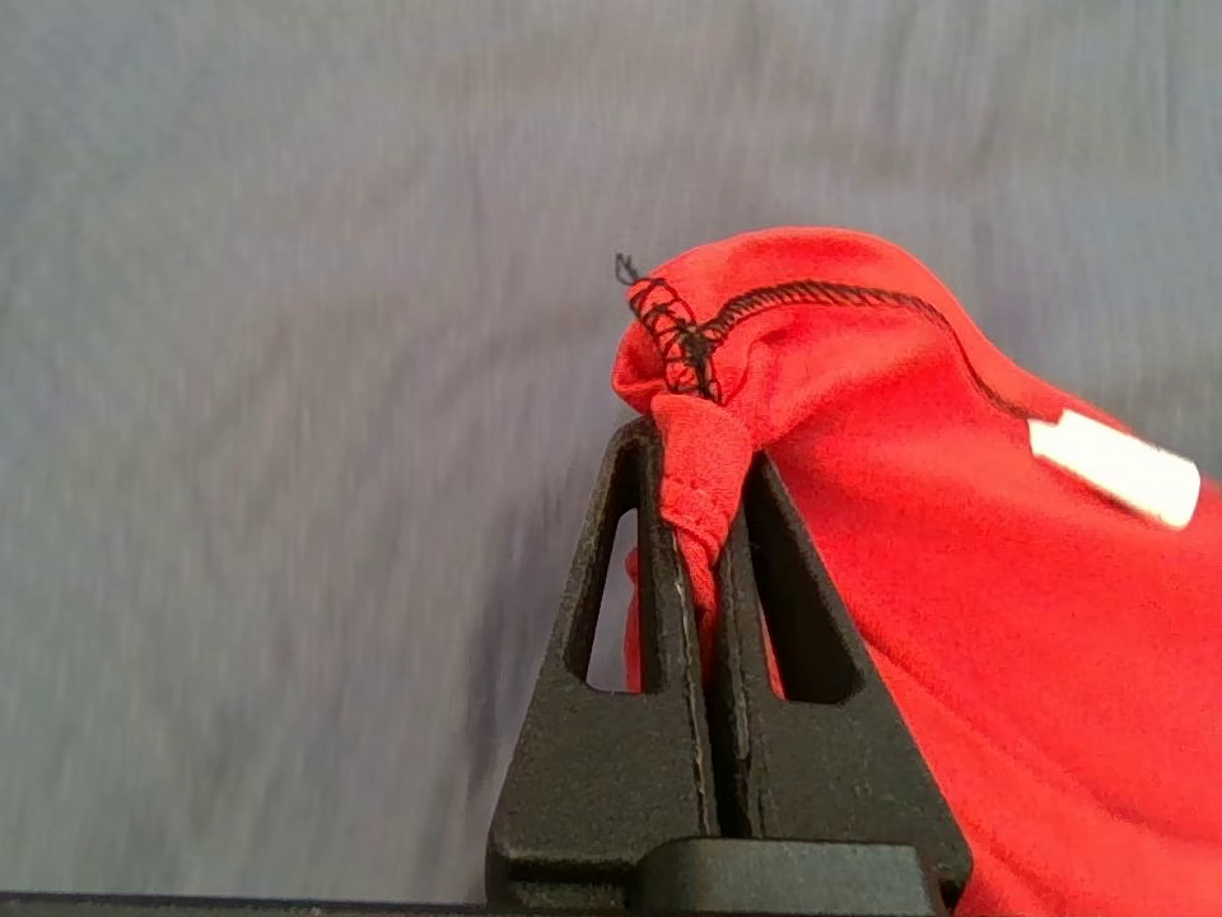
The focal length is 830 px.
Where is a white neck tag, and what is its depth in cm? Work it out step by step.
Position in the image: (1113, 469)
Edges: (1028, 426), (1197, 501)
Size in the image = sqrt((1197 - 1028)^2 + (501 - 426)^2) = 185 px
Physical size ≈ 3.3 cm
Distance = focal length * physical size / size in the image = 830 * 3.3 / 185 = 14.8 cm
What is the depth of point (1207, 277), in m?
0.199
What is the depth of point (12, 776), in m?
0.139
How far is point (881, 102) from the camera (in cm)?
22.3
